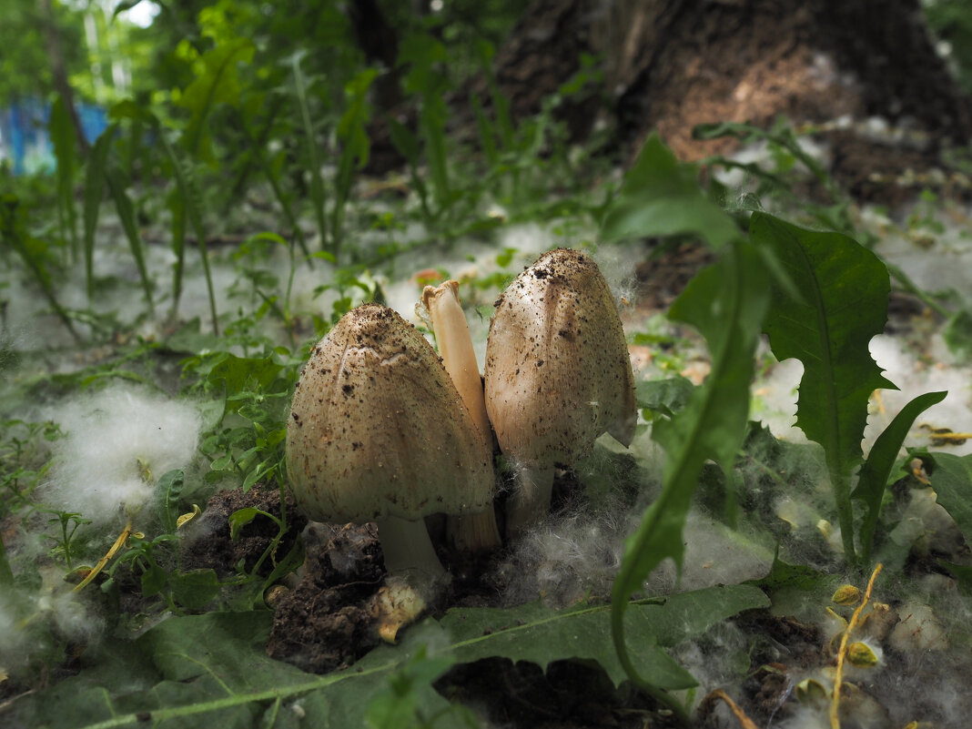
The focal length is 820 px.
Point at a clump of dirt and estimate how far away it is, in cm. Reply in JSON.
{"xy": [330, 600], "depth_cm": 20.7}
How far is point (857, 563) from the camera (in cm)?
22.7
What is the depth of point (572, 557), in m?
0.223
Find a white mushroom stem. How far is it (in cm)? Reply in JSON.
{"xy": [470, 396], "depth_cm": 22.8}
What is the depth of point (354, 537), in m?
0.221
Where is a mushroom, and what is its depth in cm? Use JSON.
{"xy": [384, 439], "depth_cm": 19.3}
